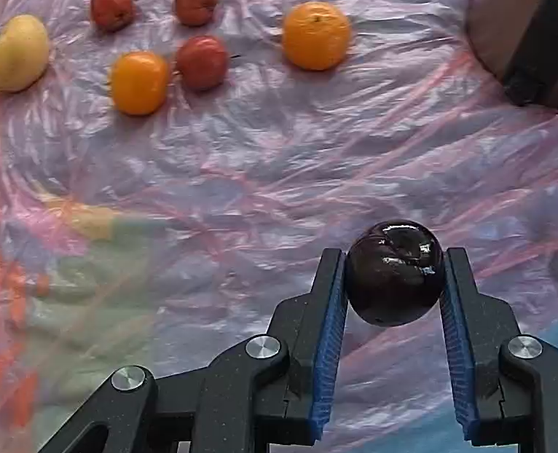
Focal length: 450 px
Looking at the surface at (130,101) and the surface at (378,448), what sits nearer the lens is the surface at (378,448).
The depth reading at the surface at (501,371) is 7 cm.
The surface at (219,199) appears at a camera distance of 23 cm.
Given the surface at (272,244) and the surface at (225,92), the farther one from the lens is the surface at (225,92).
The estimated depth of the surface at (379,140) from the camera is 24 cm.
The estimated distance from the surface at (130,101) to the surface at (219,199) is 8 cm.
